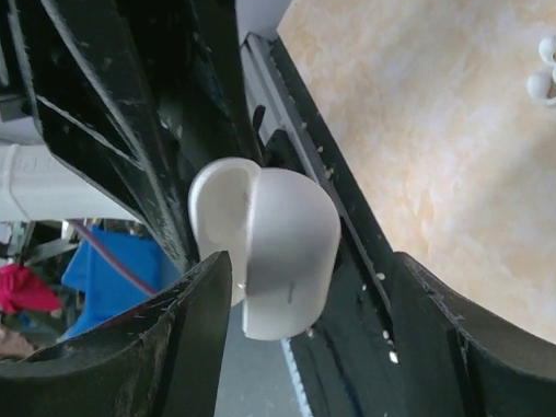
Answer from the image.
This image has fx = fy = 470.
- From where this photo was taken, how far away is the spot at pixel column 120, row 385?
A: 1.7 inches
B: 2.6 inches
- B
- How much distance separates the camera from the spot at pixel column 130, row 126?
A: 16.7 inches
B: 5.6 inches
C: 9.7 inches
- B
- Is it the spot at pixel column 366, row 33 or the spot at pixel column 74, row 78 that's closer to the camera?
A: the spot at pixel column 74, row 78
B: the spot at pixel column 366, row 33
- A
- From this vantage point, how far off is the spot at pixel column 239, row 45?
A: 1.3 inches
B: 6.3 inches
C: 2.9 inches
- B
- From the camera, how far is the spot at pixel column 294, row 313?
A: 3.3 inches
B: 6.0 inches
C: 19.5 inches
D: 10.8 inches
- B
- Estimate depth: the spot at pixel column 67, row 90.
A: 14.4 inches
B: 31.8 inches
C: 6.6 inches
- C
